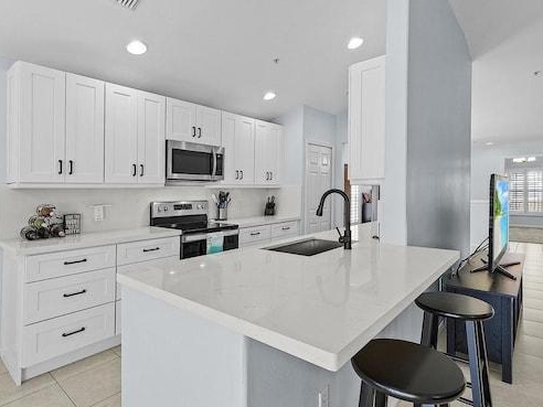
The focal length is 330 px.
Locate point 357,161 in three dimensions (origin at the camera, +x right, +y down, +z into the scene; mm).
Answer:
(607, -299, 2387)

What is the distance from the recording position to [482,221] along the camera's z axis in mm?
4760

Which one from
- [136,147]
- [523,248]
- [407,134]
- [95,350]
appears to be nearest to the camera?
[407,134]

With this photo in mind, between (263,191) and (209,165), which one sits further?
(263,191)

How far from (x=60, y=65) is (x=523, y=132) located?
8.01m

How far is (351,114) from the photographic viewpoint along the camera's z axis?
7.90 ft

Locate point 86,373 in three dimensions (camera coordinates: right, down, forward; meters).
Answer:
(-1.32, 1.21, 2.35)

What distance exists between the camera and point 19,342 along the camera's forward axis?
2189 millimetres

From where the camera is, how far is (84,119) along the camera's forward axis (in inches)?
107

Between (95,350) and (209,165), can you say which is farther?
(209,165)

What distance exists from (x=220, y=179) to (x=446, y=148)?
2.38 m

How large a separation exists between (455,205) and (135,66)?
3.27m

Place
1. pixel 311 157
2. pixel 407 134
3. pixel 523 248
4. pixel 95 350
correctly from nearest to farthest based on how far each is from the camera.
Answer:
pixel 407 134
pixel 95 350
pixel 311 157
pixel 523 248

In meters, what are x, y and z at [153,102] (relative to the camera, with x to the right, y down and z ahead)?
(-1.16, -1.00, 3.24)

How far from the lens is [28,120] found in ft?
7.90

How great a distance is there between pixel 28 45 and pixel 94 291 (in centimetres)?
194

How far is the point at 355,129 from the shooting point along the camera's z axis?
2.39m

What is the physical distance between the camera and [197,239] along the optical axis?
3.31 metres

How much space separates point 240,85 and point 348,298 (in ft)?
11.0

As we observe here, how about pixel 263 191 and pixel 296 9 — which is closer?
pixel 296 9

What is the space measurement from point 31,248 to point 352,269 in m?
2.11

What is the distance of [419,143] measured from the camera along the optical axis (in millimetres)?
2277

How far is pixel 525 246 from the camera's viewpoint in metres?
7.69
